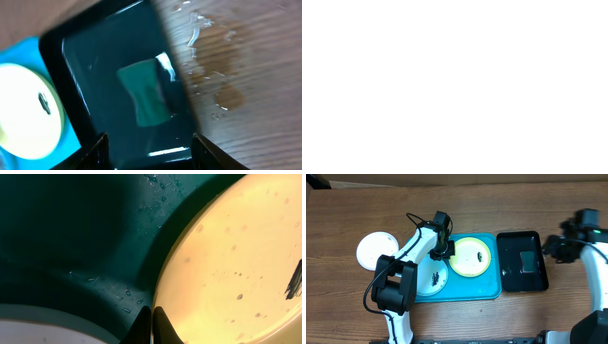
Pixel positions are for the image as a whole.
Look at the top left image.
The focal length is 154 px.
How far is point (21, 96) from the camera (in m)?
0.30
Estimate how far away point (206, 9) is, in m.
0.20
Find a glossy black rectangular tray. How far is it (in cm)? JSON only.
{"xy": [89, 61], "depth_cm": 25.3}
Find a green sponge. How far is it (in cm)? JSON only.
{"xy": [143, 96], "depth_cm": 23.0}
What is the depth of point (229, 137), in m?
0.23
